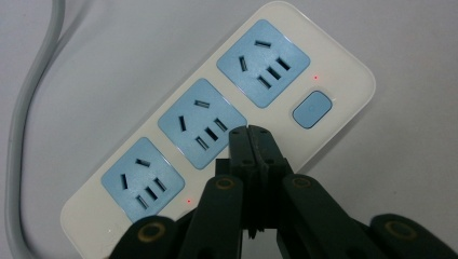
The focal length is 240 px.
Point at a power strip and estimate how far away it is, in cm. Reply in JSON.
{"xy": [216, 130], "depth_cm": 11.5}
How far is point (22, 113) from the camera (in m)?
0.17
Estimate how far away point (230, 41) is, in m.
0.12
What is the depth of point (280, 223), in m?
0.07
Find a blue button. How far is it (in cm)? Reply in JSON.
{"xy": [312, 108], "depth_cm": 11.0}
